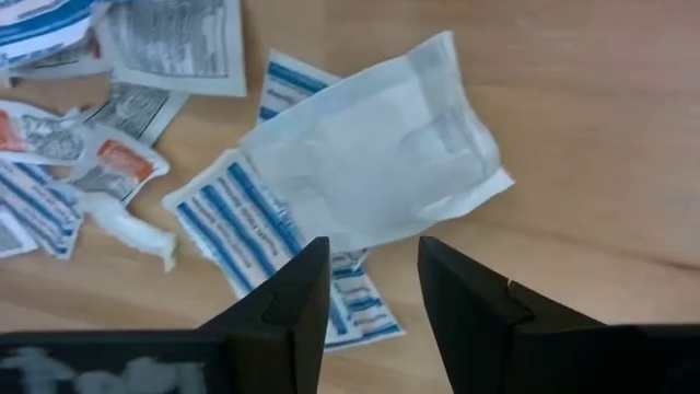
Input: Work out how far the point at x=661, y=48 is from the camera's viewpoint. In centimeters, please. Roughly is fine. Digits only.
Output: 9
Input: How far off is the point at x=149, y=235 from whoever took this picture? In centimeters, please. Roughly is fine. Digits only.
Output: 17
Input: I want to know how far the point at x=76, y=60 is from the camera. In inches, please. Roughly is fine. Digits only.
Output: 5
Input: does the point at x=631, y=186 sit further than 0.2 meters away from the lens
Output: Nope.
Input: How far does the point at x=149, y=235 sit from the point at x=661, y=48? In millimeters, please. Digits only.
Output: 200
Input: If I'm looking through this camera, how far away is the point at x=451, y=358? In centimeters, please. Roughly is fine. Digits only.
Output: 9
